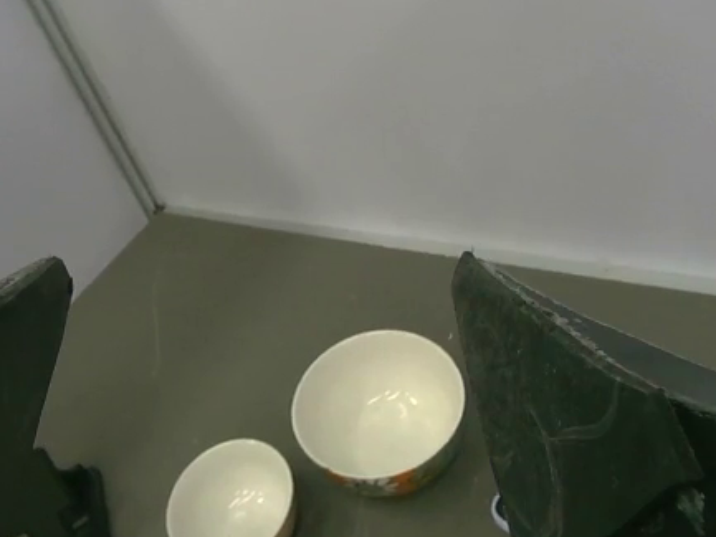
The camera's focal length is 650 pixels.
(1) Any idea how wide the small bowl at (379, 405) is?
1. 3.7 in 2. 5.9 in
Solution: 2
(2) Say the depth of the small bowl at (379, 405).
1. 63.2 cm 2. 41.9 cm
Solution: 1
